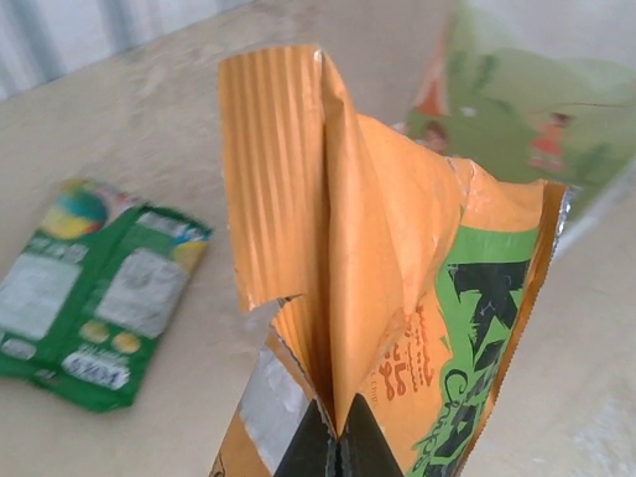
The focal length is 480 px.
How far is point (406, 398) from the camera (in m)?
0.124
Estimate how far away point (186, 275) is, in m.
0.389
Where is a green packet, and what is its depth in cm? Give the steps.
Location: (77, 317)
Edge pixels: (34, 383), (124, 193)
Size in pixels = √((124 − 34)² + (383 − 193)²) = 210 px
True size ≈ 16.2 cm
Distance = focal length × true size / size in pixels = 480 × 16.2 / 210 = 37.0 cm
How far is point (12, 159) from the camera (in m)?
0.435
